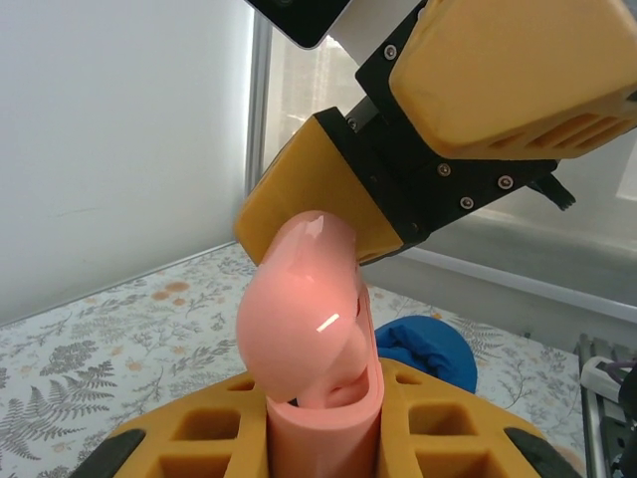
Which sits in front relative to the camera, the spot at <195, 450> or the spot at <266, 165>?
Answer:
spot at <195, 450>
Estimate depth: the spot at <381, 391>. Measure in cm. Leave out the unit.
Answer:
7.3
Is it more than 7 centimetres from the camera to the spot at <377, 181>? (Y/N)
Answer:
Y
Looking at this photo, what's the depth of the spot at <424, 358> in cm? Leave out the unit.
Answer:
51.2
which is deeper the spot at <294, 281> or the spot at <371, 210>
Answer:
spot at <371, 210>
